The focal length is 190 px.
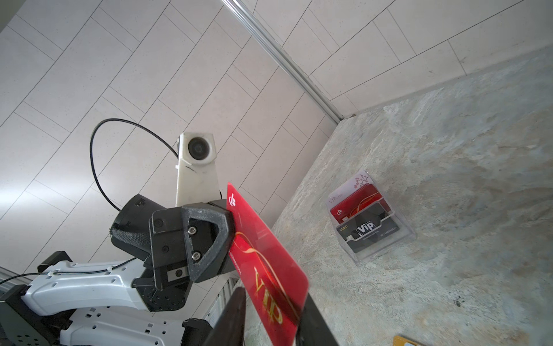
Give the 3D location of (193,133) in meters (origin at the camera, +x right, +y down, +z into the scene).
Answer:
(-0.078, -0.052, 0.205)

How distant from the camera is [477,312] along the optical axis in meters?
0.206

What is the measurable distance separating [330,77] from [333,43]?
0.116 meters

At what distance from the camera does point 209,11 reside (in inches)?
25.77

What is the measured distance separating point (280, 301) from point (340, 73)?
69.8 cm

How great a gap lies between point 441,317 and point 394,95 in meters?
0.538

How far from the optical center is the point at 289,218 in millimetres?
638

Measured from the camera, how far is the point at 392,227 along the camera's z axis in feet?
1.049

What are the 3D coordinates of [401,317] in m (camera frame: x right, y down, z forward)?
(0.179, 0.160, 0.255)

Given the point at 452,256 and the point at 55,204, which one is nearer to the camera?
the point at 452,256

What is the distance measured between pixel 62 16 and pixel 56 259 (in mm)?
669

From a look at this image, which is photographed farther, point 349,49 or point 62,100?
point 62,100

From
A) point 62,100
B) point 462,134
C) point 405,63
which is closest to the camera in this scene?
point 462,134

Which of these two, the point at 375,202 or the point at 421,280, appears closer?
the point at 421,280

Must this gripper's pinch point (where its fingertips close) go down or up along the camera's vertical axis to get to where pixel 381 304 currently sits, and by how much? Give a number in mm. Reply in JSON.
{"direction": "down", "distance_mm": 110}

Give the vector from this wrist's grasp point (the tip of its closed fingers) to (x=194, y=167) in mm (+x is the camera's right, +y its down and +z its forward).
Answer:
(-76, -70, 113)

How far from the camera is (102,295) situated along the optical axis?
0.275m

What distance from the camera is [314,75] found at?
704mm

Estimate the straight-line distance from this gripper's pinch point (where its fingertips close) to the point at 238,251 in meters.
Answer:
0.039

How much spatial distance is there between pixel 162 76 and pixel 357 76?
2.042 ft

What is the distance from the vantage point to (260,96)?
2.376 feet

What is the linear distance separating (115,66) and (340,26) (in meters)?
0.671

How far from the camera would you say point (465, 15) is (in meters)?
0.351

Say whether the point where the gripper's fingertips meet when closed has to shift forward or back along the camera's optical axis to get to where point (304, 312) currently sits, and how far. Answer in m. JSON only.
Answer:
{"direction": "back", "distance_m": 0.022}

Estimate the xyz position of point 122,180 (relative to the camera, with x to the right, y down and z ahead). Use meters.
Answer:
(-0.470, -0.019, 0.635)

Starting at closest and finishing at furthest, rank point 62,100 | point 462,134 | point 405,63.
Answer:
point 462,134, point 405,63, point 62,100

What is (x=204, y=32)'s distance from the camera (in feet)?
2.156
